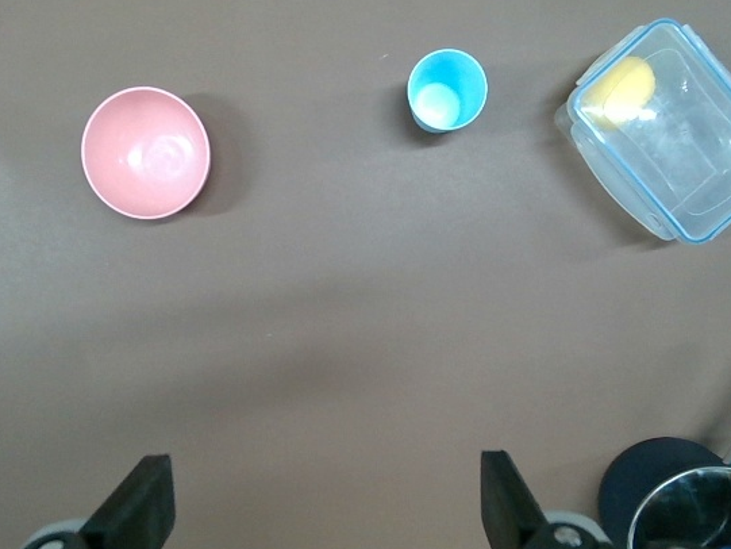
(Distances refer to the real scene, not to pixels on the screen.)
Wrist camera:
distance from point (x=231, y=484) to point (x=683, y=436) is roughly 0.539 meters
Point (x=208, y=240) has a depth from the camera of 0.593 meters.
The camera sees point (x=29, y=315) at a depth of 0.603 meters.
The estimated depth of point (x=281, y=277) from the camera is 0.597 meters.
